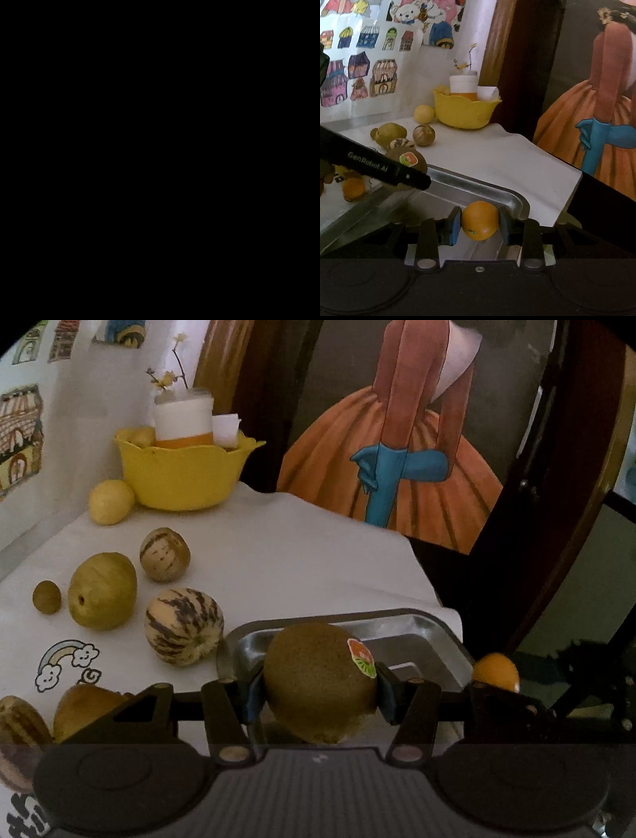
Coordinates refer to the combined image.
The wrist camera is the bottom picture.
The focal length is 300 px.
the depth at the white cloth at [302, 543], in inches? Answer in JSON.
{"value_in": 14.4}
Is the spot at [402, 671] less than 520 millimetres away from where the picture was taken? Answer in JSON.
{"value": true}
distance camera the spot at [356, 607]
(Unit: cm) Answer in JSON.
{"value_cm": 29.0}
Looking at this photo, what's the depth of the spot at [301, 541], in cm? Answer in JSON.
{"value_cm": 37.1}
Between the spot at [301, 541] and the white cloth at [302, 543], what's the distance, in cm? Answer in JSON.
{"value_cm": 0.6}
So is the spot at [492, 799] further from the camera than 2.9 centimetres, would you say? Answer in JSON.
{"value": true}
